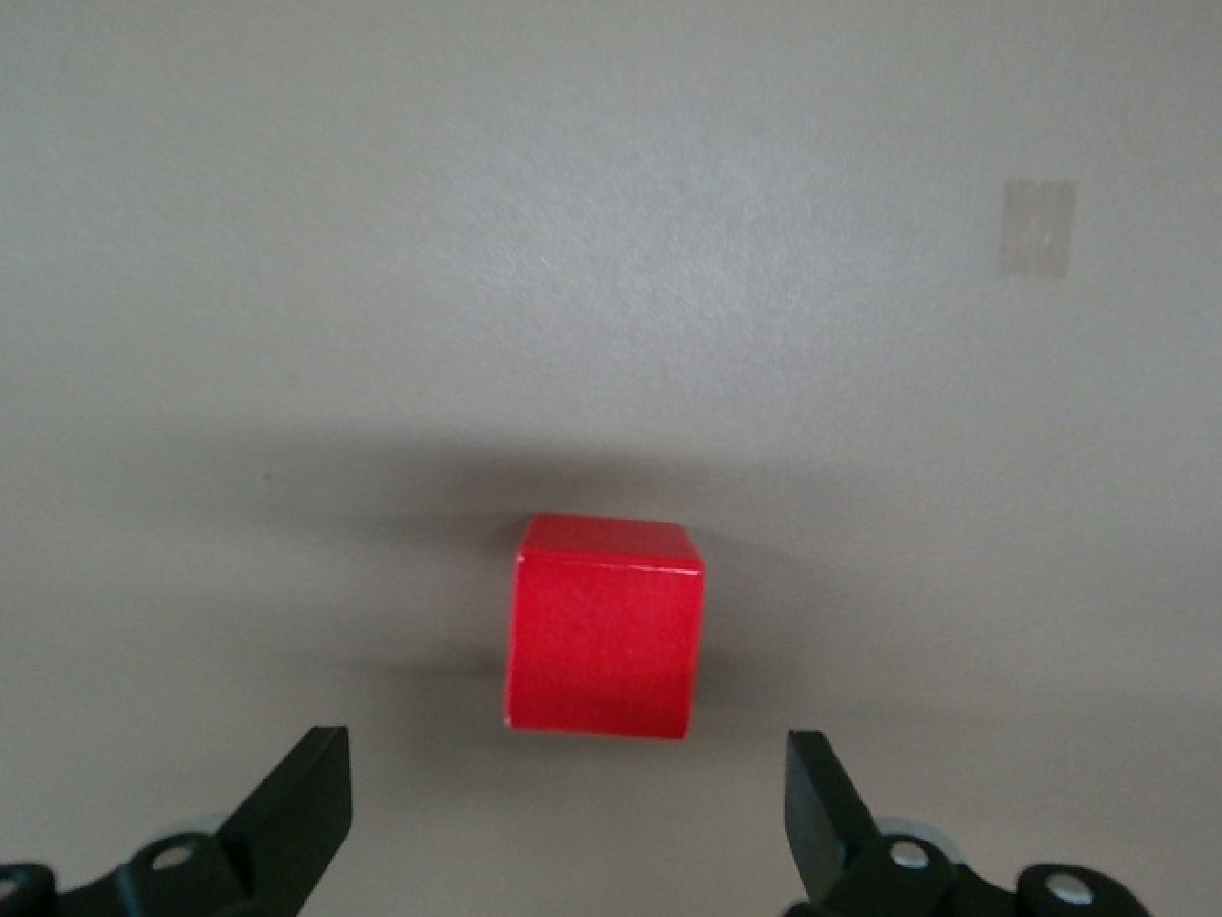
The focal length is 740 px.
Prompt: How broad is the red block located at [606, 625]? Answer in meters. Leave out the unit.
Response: 0.047

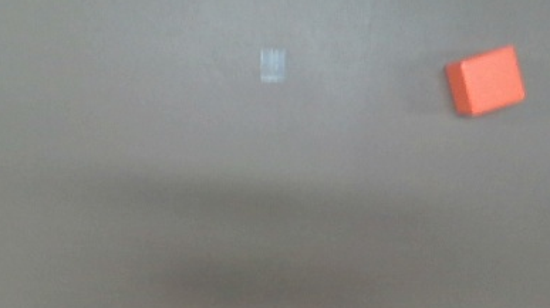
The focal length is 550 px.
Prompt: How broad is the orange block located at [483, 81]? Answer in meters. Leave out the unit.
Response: 0.064

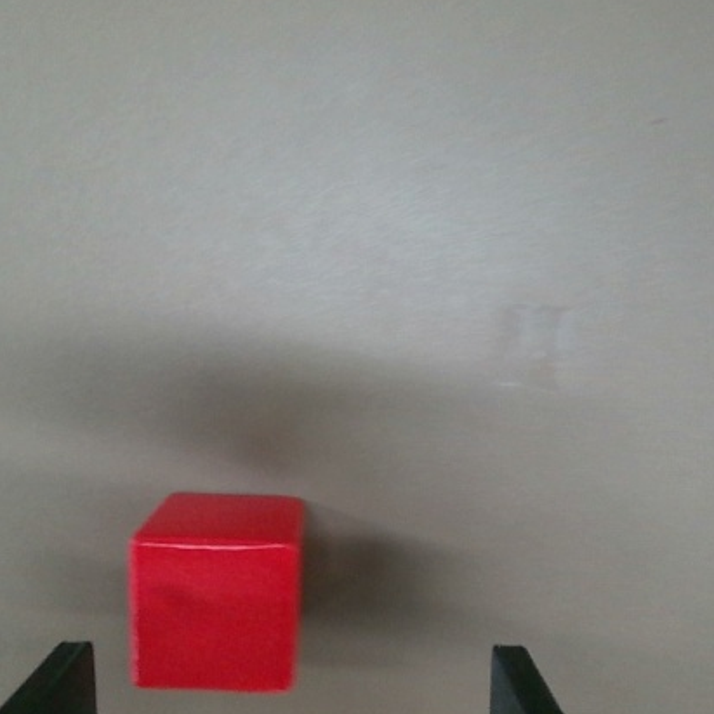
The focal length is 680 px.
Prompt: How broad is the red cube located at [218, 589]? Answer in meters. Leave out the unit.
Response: 0.046

